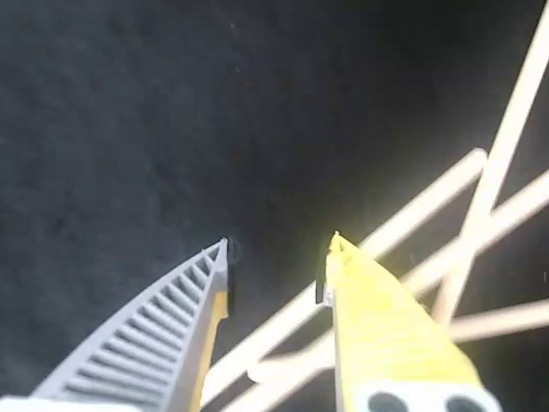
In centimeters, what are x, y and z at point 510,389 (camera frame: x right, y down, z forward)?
(6.5, 5.1, 12.9)

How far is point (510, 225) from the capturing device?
0.121m

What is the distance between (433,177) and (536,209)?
0.092ft

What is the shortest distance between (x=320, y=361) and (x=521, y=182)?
0.072 meters

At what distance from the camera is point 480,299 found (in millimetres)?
125

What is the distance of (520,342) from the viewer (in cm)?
12.7

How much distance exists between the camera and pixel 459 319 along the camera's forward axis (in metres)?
0.127

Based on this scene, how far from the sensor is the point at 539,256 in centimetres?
12.2

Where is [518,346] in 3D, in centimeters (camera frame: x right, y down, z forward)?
(6.7, 3.8, 12.7)

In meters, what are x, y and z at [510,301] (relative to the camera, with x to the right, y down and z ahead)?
(0.064, 0.026, 0.125)

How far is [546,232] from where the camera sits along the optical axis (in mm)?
121

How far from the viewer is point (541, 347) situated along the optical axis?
127mm

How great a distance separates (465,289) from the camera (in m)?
0.125

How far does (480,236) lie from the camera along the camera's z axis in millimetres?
122
